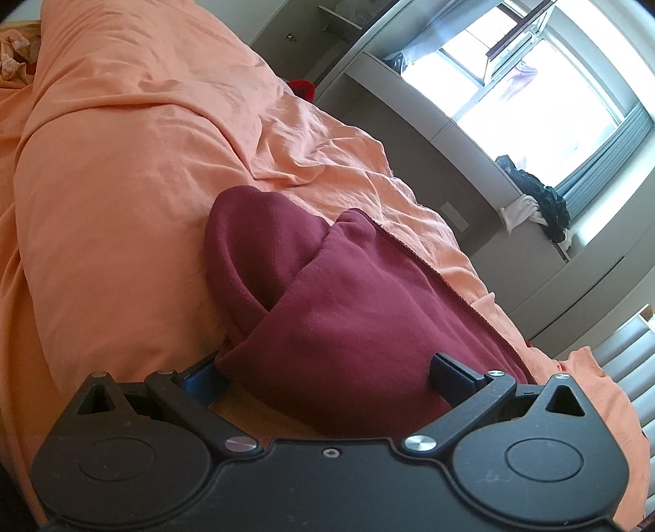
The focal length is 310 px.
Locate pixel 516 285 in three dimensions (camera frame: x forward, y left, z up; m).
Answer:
(1.742, -1.200, -0.007)

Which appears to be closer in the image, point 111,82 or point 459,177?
point 111,82

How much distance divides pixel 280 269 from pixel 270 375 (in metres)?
0.05

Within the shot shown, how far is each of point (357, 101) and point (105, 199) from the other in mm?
2457

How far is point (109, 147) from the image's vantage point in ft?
0.47

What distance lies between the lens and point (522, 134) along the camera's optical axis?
6.414 feet

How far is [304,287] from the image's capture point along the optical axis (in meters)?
0.14

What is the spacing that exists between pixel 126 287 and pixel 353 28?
2271 millimetres

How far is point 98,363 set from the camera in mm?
102

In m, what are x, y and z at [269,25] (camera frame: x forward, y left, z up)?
(1.420, 0.403, 1.664)

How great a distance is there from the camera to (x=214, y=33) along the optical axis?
19.91 inches

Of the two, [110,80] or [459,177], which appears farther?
[459,177]

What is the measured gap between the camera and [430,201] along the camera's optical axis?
2.28m

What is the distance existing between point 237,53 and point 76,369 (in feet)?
2.67

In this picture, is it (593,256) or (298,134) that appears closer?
(298,134)

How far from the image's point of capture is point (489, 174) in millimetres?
1601

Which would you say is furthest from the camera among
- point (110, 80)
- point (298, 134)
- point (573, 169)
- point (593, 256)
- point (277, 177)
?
point (573, 169)

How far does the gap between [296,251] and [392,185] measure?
0.52m

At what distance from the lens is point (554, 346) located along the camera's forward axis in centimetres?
176.9

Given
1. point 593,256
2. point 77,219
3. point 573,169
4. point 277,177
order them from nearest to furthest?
point 77,219
point 277,177
point 593,256
point 573,169

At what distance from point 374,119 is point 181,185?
237.6 centimetres

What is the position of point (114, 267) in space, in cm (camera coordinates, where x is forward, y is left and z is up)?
(11.8, 10.3, 0.8)

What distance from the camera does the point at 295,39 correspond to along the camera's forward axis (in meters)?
1.68
